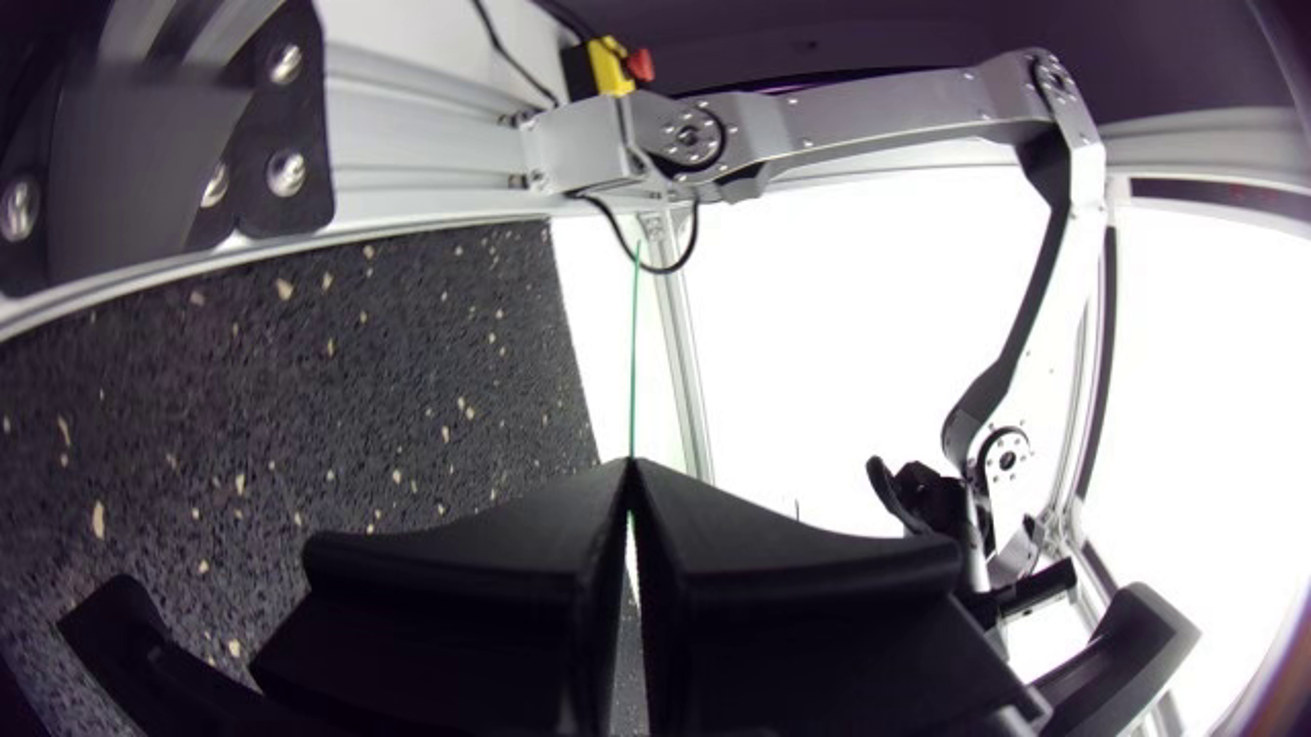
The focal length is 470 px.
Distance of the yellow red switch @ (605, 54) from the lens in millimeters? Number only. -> 420
